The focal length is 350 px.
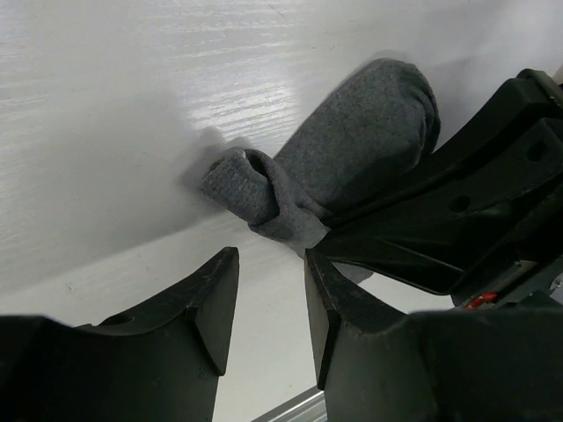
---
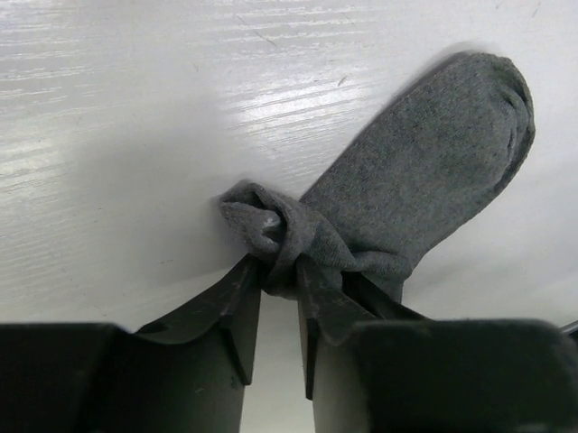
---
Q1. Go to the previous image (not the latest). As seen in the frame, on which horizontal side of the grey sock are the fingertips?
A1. left

